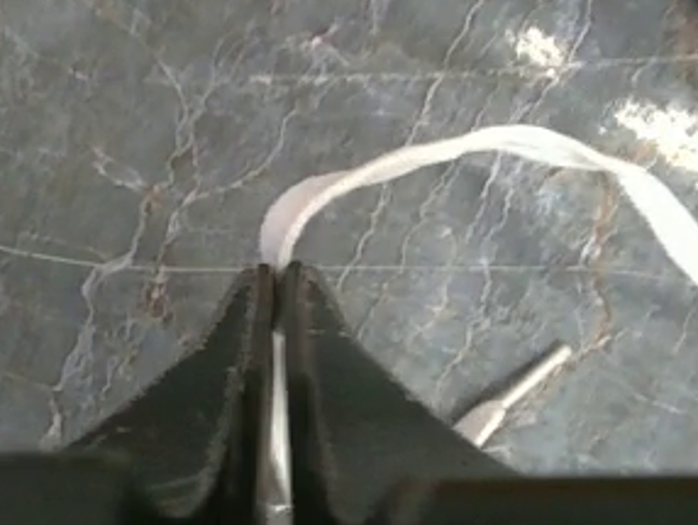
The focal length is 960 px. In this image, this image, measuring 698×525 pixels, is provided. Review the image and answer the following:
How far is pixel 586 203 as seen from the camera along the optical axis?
197mm

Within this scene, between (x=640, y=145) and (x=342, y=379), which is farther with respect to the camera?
(x=640, y=145)

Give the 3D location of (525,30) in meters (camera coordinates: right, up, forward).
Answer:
(0.035, 0.046, 0.190)

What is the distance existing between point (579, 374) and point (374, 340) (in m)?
0.04

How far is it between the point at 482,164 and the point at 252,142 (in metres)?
0.05

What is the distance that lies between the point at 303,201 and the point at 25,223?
5.5cm

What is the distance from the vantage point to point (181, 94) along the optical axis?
18.4cm

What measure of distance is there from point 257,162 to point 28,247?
48mm

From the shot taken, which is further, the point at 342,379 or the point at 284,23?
the point at 284,23

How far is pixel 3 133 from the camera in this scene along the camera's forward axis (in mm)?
181

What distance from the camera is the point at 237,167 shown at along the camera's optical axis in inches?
7.38

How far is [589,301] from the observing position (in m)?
0.20

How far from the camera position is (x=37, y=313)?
187 mm

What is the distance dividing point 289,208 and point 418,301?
0.106 ft

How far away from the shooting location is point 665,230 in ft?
0.66

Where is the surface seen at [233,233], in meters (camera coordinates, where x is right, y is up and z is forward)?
(-0.023, 0.006, 0.189)

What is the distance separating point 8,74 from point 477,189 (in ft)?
0.31

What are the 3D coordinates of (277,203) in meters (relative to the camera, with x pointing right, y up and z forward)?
(-0.014, 0.012, 0.189)

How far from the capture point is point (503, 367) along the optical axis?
0.658 ft

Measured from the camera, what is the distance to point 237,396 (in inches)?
3.79
